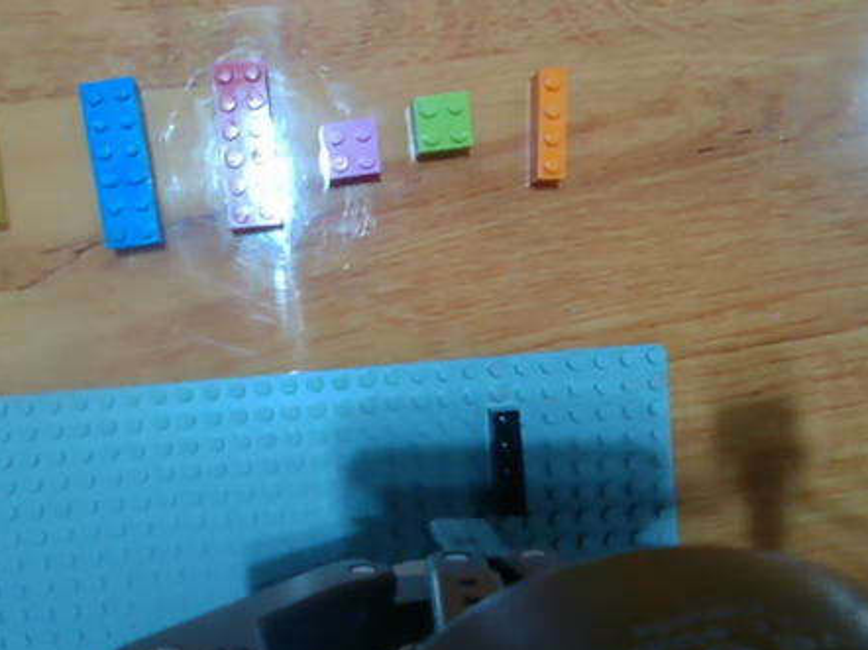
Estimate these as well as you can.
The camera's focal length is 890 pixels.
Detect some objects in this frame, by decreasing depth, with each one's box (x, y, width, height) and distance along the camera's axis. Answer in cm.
pink lego brick: [212, 61, 73, 171]; 26.3 cm
orange lego brick: [530, 69, 38, 116]; 26.3 cm
pink lego brick: [320, 118, 61, 69]; 26.1 cm
lime green lego brick: [412, 92, 61, 65]; 26.1 cm
blue lego brick: [79, 77, 84, 174]; 26.0 cm

